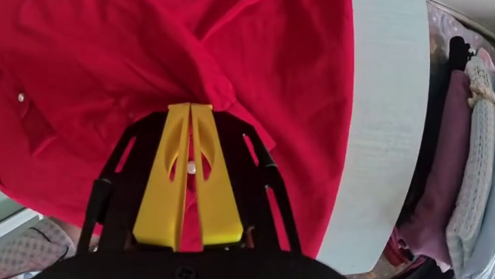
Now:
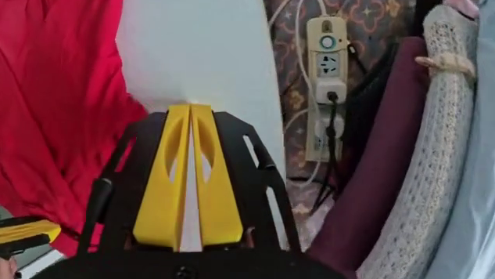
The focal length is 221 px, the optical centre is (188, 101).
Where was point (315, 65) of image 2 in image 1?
hidden
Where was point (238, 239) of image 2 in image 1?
on the gripper
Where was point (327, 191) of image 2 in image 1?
hidden
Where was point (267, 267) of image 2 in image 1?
on the gripper
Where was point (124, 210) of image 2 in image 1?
on the gripper
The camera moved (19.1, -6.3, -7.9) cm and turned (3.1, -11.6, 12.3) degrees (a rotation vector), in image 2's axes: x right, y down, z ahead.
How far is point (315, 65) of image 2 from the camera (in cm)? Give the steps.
In image 1: hidden, so can't triangulate
Depth ≈ 34.2 cm
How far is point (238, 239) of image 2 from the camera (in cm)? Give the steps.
In image 1: it moves with the camera, so can't triangulate
Depth ≈ 5.8 cm
